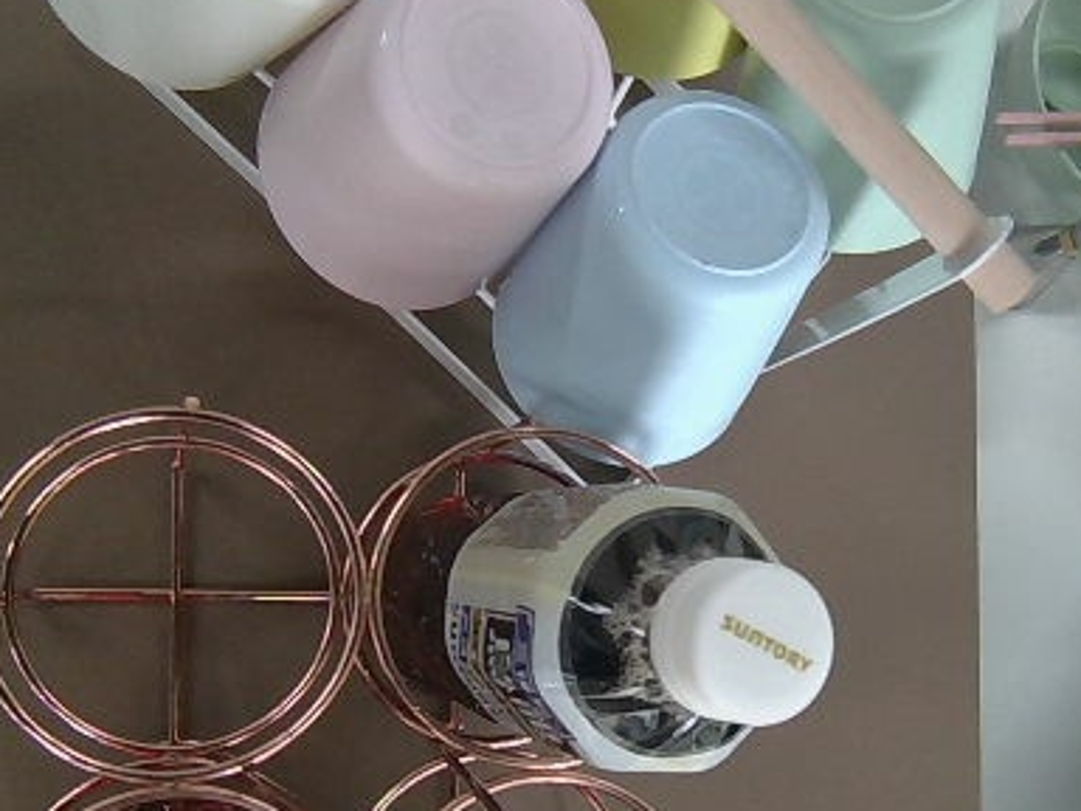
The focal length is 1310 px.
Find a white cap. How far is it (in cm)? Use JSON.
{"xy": [741, 629], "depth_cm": 23.6}
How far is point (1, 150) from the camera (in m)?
0.401
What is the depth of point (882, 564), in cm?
49.2
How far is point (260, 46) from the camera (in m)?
0.310
